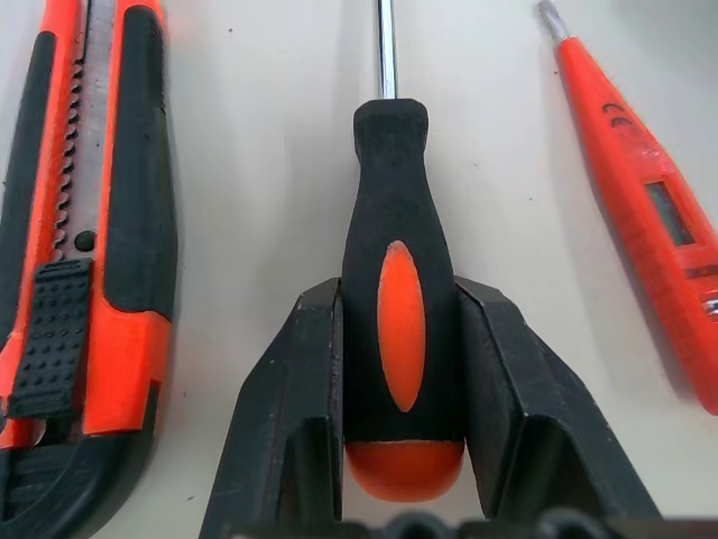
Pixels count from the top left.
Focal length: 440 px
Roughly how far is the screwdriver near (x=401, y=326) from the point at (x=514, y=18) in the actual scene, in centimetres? Estimated: 10.5 cm.
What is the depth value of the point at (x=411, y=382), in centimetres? Around 7.5 cm.
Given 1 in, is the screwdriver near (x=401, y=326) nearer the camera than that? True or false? False.
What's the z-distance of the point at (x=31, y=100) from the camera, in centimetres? 11.2 cm or so.
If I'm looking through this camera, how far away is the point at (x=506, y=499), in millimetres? Somewhere near 65 mm.
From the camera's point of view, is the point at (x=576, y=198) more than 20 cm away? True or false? False.
